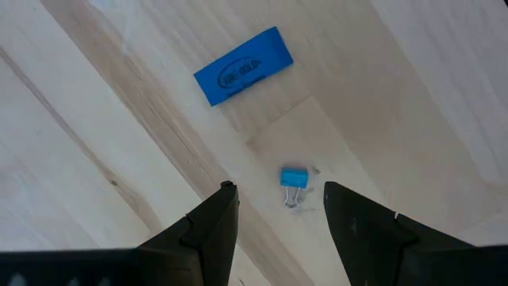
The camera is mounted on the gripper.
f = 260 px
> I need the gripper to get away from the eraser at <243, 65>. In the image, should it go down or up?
Down
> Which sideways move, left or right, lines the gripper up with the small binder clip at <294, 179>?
Right
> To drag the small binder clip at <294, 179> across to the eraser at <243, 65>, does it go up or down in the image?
Up
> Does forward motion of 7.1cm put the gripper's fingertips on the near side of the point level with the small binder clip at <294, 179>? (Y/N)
N
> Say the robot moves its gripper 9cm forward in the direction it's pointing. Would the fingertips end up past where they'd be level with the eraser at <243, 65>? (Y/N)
Y
